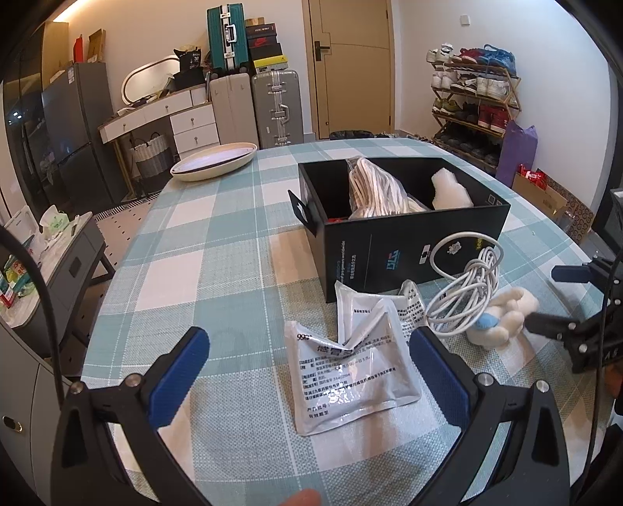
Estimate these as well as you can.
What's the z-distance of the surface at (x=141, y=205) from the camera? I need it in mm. 1496 millimeters
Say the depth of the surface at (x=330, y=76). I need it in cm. 180.1 centimeters
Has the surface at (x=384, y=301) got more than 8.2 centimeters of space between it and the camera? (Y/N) Y
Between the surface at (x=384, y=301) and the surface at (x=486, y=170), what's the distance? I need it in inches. 64.2 inches
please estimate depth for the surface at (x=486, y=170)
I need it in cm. 117.4 centimeters
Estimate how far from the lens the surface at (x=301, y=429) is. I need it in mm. 113 millimeters
